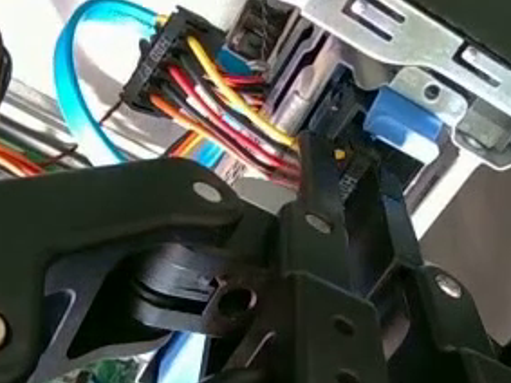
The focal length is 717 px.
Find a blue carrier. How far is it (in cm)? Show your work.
Location: (399, 125)
Edge pixels: (368, 106), (438, 143)
Size in the image = √((438 − 368)² + (143 − 106)²) = 79 px
Physical size ≈ 1.7 cm
Depth = focal length × physical size / size in the image = 717 × 1.7 / 79 = 15.4 cm
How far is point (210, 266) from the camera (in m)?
0.11
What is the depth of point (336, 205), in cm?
12.8
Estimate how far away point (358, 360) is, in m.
0.09
